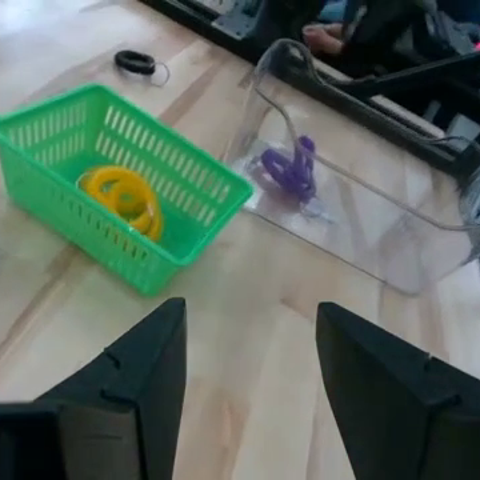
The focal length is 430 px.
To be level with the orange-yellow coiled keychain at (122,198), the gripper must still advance 8.8 inches.
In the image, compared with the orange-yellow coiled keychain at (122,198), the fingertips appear lower.
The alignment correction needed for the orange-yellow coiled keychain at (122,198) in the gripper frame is 3.3 inches to the left and 0.9 inches down.
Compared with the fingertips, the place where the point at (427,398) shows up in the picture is lower.
